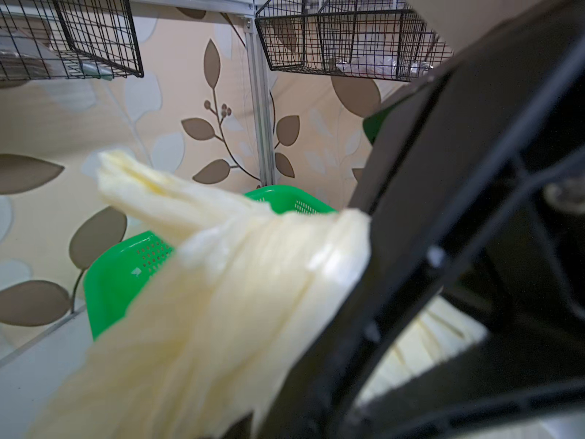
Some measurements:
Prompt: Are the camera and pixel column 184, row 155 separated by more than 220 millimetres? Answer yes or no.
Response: yes

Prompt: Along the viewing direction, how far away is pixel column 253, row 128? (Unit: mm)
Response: 701 millimetres

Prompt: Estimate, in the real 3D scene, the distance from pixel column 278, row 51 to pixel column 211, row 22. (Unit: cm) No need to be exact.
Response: 15 centimetres

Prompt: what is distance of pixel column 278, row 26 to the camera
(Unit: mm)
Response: 552 millimetres

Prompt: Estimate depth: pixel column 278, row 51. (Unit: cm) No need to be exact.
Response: 58 centimetres

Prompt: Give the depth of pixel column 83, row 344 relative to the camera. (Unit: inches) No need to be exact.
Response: 15 inches

